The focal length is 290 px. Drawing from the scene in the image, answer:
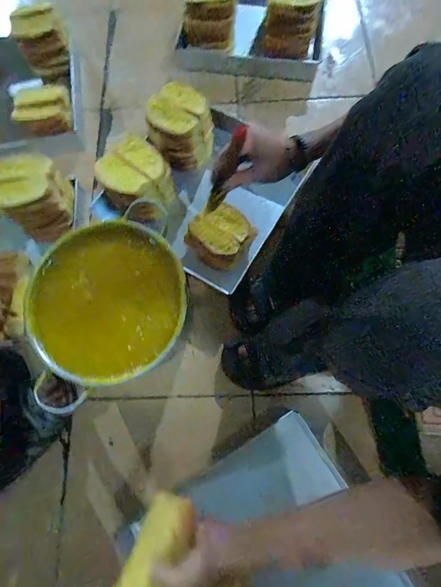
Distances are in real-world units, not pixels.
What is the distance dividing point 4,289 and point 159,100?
1.831 ft

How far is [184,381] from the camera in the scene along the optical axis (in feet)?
2.150

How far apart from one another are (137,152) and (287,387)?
61.4 centimetres

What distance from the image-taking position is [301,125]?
2.830 feet

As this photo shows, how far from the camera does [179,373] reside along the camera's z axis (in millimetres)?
658

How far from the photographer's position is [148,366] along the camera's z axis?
49.7 centimetres

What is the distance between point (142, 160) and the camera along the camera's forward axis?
63.7 cm

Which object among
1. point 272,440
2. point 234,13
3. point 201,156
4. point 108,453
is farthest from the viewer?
point 234,13

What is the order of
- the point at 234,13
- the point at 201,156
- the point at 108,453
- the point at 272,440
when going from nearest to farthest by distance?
the point at 272,440
the point at 108,453
the point at 201,156
the point at 234,13

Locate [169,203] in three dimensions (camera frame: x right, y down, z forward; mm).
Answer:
(-134, -237, 769)

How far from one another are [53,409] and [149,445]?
241 millimetres

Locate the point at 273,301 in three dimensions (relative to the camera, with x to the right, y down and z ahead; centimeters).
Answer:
(11.5, 1.6, 63.3)

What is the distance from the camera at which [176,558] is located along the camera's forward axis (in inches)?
14.12

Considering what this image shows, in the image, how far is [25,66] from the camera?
817 millimetres

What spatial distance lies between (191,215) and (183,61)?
46.0 centimetres

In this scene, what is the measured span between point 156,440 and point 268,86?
38.84 inches

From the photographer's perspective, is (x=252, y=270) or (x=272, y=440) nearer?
(x=272, y=440)

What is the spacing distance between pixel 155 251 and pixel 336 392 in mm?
484

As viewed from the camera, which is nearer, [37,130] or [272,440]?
[272,440]

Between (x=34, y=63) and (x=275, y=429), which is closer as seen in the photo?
(x=275, y=429)

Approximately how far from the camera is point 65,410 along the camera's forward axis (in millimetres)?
463

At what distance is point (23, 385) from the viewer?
59.9 cm

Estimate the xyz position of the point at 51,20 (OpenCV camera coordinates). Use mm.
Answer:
(-443, -718, 765)
